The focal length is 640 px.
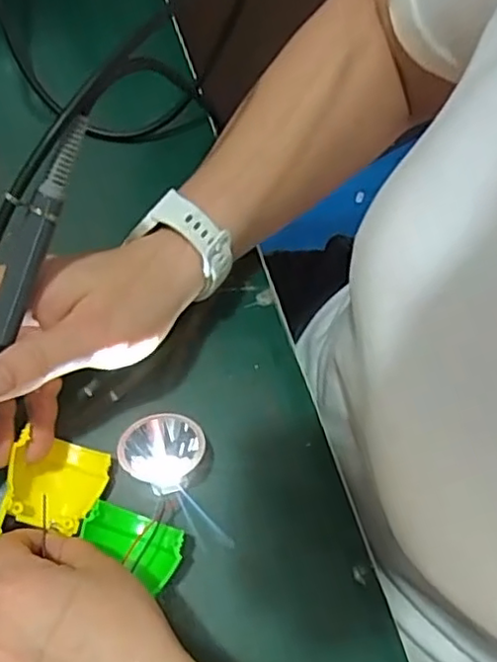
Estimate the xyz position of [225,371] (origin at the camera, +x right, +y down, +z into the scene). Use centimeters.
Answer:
(-1.4, 2.4, 36.0)

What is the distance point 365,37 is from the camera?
0.363 meters

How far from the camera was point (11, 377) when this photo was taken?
0.255m

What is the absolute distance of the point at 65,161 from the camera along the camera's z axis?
25.4 centimetres

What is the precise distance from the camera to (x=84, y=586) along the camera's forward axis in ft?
0.771

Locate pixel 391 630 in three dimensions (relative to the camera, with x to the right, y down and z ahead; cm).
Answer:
(7.4, 15.7, 32.9)

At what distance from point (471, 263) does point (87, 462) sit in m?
0.199

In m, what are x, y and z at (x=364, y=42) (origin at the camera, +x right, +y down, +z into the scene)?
(0.053, -0.141, 0.363)

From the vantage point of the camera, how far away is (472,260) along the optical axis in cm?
25.3

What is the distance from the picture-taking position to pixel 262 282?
0.383 m

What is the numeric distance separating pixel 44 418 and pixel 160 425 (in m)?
0.060

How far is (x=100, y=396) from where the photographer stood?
0.347 m

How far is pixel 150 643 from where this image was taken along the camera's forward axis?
22.6 centimetres

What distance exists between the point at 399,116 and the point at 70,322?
0.229 m

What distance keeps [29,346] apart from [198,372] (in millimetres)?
116

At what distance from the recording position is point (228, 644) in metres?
0.312
